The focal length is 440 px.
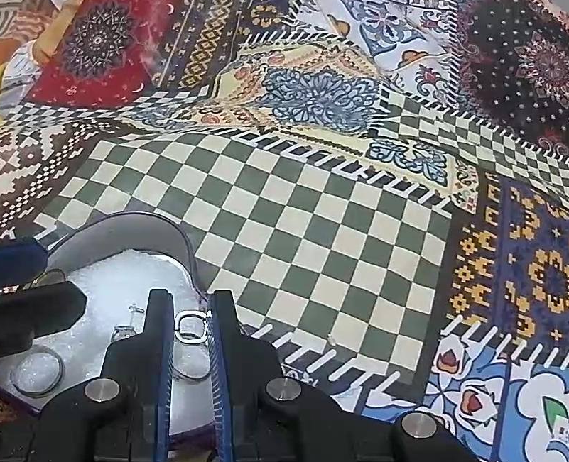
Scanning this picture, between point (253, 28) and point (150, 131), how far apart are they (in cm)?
25.1

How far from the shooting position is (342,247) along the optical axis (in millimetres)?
216

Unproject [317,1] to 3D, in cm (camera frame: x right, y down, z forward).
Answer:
(5.0, -26.6, 46.7)

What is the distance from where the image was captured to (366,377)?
180 millimetres

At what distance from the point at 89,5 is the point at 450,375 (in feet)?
1.880

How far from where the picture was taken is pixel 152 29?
465 mm

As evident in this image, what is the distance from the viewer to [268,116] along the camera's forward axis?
0.304 meters

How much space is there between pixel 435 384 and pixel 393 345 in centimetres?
2.7

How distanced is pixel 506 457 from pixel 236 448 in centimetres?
14.9

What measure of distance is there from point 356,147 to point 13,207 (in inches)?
8.08

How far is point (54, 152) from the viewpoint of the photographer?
9.61 inches

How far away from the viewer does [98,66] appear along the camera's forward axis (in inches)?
18.41

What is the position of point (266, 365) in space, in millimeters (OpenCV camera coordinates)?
(-3, 29, 93)

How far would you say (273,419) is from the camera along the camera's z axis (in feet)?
0.259

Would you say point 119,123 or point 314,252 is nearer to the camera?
point 314,252

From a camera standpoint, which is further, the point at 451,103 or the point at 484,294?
the point at 451,103

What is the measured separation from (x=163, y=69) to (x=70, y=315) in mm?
399

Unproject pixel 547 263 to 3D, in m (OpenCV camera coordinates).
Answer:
(0.158, 0.022, 0.226)

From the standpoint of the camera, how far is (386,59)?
47.2 cm

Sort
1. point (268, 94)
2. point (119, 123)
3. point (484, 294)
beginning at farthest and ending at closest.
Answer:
1. point (268, 94)
2. point (119, 123)
3. point (484, 294)

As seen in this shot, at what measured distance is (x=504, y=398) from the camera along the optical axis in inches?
6.88

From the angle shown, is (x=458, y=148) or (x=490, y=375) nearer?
(x=490, y=375)

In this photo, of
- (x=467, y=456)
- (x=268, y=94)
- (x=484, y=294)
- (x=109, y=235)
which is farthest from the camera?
(x=268, y=94)
